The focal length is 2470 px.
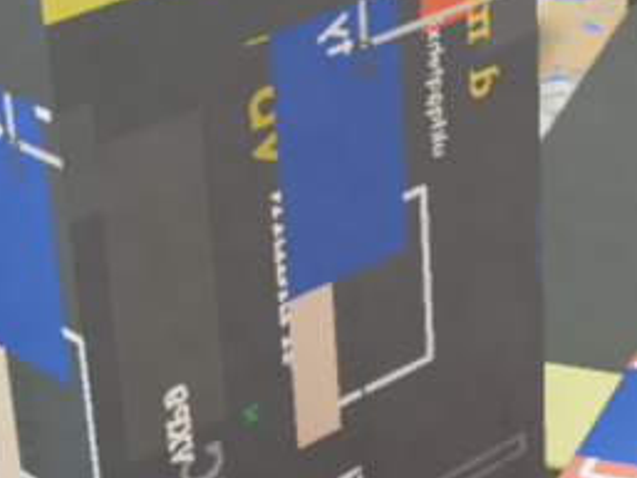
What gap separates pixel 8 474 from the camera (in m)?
0.348

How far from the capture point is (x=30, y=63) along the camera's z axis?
30.6 cm

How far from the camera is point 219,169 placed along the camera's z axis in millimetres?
327

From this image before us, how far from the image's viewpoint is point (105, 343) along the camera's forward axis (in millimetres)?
322

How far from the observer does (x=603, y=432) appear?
0.331m

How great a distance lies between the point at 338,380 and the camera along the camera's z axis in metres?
0.355
